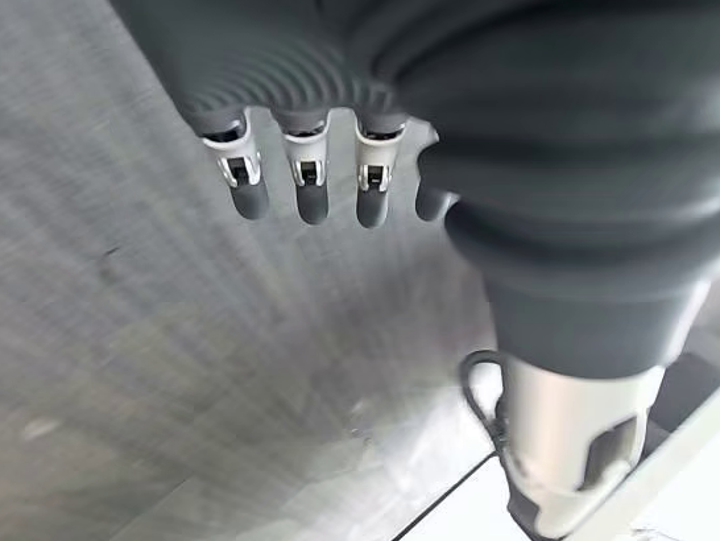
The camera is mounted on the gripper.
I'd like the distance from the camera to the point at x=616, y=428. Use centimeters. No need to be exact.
about 7 cm
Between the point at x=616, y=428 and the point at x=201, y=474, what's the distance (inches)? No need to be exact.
about 55 in
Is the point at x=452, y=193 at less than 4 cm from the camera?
no
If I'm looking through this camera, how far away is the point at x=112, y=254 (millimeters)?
about 695 mm
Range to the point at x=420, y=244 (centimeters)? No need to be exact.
about 116 cm
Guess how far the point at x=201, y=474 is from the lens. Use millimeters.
about 1210 mm
